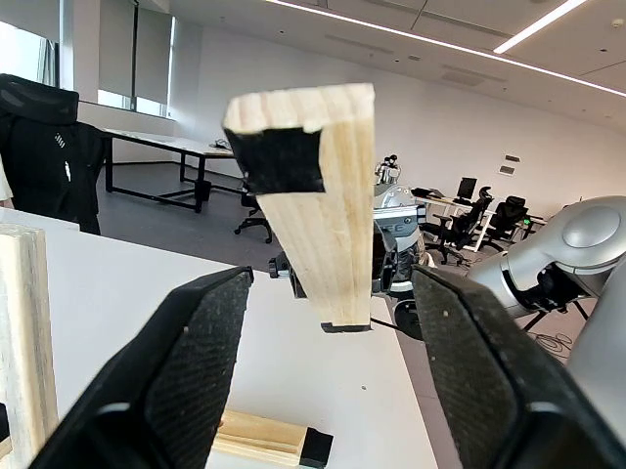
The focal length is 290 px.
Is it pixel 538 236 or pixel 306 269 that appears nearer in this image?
pixel 306 269

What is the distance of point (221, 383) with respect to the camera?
78 mm

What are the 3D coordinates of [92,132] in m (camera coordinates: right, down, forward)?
(-0.895, -0.472, 1.156)

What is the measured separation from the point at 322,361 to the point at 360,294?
13.74 inches

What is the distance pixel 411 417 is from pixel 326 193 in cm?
40.9

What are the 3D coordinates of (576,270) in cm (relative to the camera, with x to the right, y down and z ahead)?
(23.1, 1.5, 26.9)

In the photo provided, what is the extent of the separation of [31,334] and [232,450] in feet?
0.734

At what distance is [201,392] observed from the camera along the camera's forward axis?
6.7 cm

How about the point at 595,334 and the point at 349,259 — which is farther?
the point at 595,334

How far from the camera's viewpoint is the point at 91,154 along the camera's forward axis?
3.790 feet

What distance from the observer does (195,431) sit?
0.064 meters

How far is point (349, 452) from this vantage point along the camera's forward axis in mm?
330

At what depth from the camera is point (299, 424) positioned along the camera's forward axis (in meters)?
0.350

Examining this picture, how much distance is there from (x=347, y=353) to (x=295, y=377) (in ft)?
0.355

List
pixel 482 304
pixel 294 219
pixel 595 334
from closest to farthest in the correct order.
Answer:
pixel 482 304 → pixel 294 219 → pixel 595 334

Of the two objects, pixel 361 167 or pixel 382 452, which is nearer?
pixel 361 167

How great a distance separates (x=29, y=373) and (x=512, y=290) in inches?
15.47

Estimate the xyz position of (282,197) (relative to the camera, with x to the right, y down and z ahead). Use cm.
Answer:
(-1.2, -1.6, 8.6)

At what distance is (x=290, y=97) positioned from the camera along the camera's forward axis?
0.238 ft

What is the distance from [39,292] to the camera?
0.159 metres

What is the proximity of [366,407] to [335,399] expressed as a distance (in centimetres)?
4.1

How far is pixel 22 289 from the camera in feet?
0.486

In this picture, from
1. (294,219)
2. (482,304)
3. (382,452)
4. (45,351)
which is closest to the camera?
(482,304)
